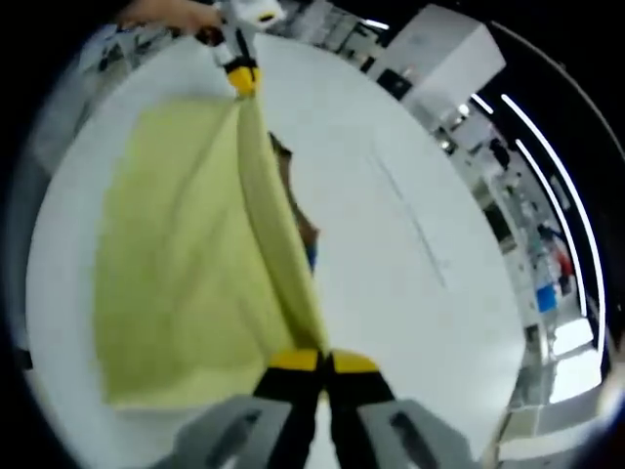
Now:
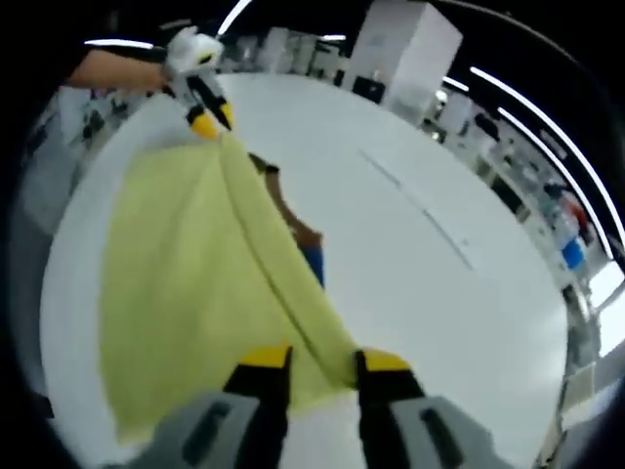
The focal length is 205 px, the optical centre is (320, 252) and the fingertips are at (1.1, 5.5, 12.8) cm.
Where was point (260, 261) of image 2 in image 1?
[261, 244]
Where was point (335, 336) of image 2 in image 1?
[318, 334]
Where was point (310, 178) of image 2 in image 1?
[319, 168]
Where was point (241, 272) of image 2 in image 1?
[243, 252]
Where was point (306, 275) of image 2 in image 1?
[303, 268]
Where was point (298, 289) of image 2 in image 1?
[293, 282]
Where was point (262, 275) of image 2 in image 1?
[261, 260]
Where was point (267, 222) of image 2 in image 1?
[273, 203]
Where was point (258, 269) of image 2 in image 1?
[258, 252]
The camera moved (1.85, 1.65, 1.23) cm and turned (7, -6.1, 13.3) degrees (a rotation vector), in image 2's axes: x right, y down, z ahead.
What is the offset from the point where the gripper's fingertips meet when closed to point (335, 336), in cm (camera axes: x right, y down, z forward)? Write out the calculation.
In image 1: (318, 334)
Lens distortion: small
With the camera's turn undone = (318, 334) rotated by (-7, 6.1, -13.3) degrees = (364, 361)
Parallax in x = 364 - 335 = 29 px
Pixels from centre = 364 - 320 = 44 px
Depth = (focal length * move right - pixels from centre * move ahead) / parallax = (205 * 1.85 - 44 * 1.23) / 29 = (379.25 - 54.12) / 29 = 325.13 / 29 = 11.2 cm
Right of the camera: about 0.9 cm
Down from the camera: about 4.9 cm
Offset = (right, down, depth) - fingertips = (0.9, 4.9, 11.2) - (1.1, 5.5, 12.8) = (-0.2, -0.6, -1.6) cm
Is that point where the fingertips would close? yes
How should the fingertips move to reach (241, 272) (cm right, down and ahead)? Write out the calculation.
In image 1: (243, 252)
Lens distortion: small
With the camera's turn undone = (243, 252) rotated by (-7, 6.1, -13.3) degrees = (271, 291)
Parallax in x = 271 - 241 = 30 px
Pixels from centre = 271 - 320 = -49 px
Depth = (focal length * move right - pixels from centre * move ahead) / parallax = (205 * 1.85 - (-49) * 1.23) / 30 = (379.25 - (-60.27)) / 30 = 439.52 / 30 = 14.7 cm
Right of the camera: about -5.9 cm
Down from the camera: about 1.5 cm
Offset = (right, down, depth) - fingertips = (-5.9, 1.5, 14.7) - (1.1, 5.5, 12.8) = (-7.0, -4.0, 1.9) cm
Is that point where the fingertips would close? no
